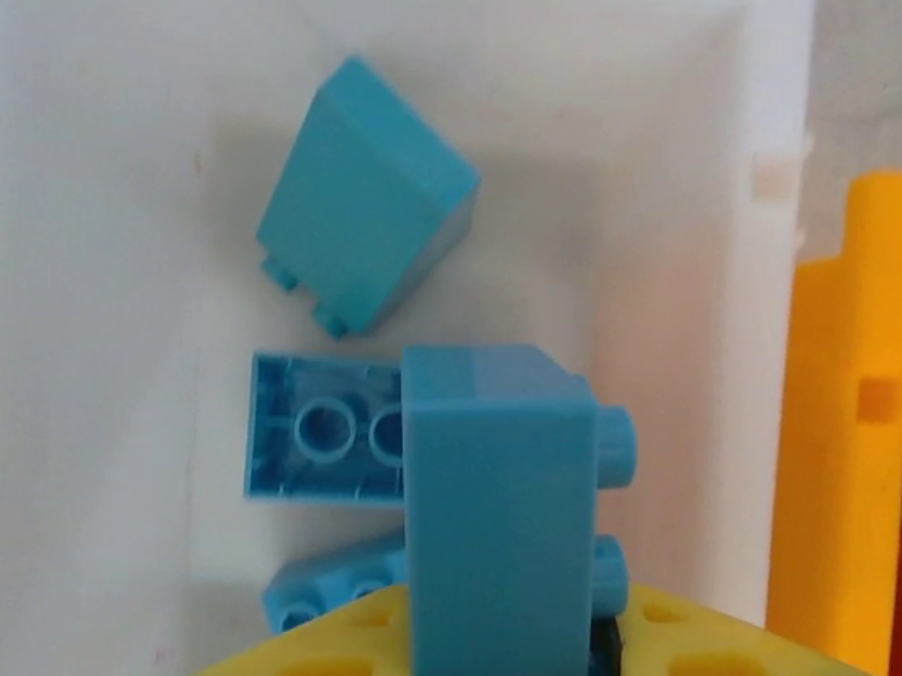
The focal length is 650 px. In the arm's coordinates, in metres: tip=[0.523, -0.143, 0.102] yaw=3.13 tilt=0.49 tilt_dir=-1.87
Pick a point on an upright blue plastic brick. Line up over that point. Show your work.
Upright blue plastic brick: at (495, 540)
Going straight down, the gripper lands at: (516, 621)
Gap right in the image ≈ -0.007 m
Gap up in the image ≈ 0.020 m
Image right, in the arm's axes = (cos(yaw), sin(yaw)) = (cos(3.13), sin(3.13)) = (-1.000, 0.012)
Image up, in the arm's axes = (-sin(yaw), cos(yaw)) = (-0.012, -1.000)
Move = gap right · image right + gap up · image up = -0.007 · (-1.000, 0.012) + 0.020 · (-0.012, -1.000) = (0.007, -0.020) m
Target = tip + move = (0.523, -0.143) + (0.007, -0.020) = (0.530, -0.163) m
Distance to move = √(0.007² + (-0.020)²) = 0.021 m
Already lined up (within 0.02 m)? 0.021 ≥ 0.02, so no
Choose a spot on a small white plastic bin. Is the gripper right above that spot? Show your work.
Small white plastic bin: at (717, 180)
Going straight down, the gripper lands at: (516, 621)
Gap right in the image ≈ 0.036 m
Gap up in the image ≈ 0.069 m
Image right, in the arm's axes = (cos(yaw), sin(yaw)) = (cos(3.13), sin(3.13)) = (-1.000, 0.012)
Image up, in the arm's axes = (-sin(yaw), cos(yaw)) = (-0.012, -1.000)
Move = gap right · image right + gap up · image up = 0.036 · (-1.000, 0.012) + 0.069 · (-0.012, -1.000) = (-0.037, -0.069) m
Target = tip + move = (0.523, -0.143) + (-0.037, -0.069) = (0.486, -0.212) m
Distance to move = √((-0.037)² + (-0.069)²) = 0.078 m
Lined up (within 0.02 m)? 0.078 ≥ 0.02, so no
